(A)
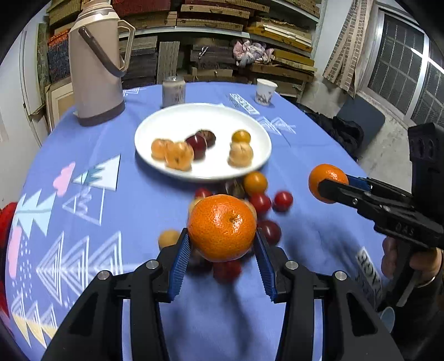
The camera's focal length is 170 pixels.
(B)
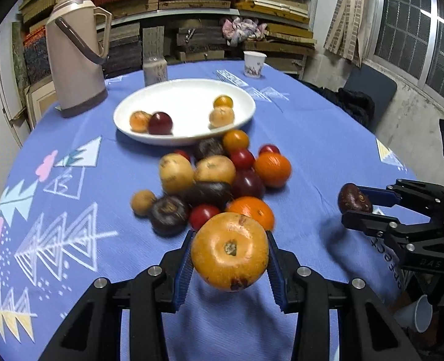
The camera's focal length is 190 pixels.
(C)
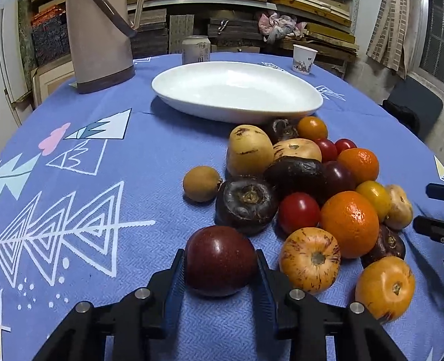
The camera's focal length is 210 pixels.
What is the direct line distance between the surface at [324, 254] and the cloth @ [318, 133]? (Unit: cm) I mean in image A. Around 41 centimetres.
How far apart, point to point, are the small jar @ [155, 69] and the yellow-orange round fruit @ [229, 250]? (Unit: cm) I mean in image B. About 47 centimetres apart.
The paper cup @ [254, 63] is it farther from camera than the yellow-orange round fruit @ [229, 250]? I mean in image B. yep
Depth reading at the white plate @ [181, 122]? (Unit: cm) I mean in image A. 36 centimetres from the camera.
